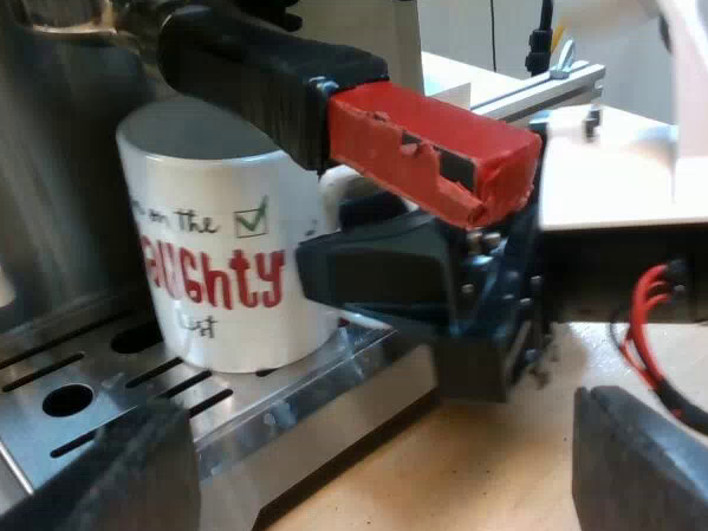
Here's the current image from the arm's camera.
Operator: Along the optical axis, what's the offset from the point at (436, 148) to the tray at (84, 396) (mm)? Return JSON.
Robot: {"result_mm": 150}
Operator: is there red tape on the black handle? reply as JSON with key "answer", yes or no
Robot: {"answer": "yes"}
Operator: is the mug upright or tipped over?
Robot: The mug is standing upright.
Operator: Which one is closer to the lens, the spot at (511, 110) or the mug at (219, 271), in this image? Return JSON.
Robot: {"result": "mug at (219, 271)"}
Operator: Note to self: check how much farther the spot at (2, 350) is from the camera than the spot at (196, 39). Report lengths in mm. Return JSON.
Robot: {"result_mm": 113}
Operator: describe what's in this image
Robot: A white mug with printed lettering sits on the slotted metal drip tray of what looks like a coffee machine, with a black and red handle and part of a robot arm in front of it.
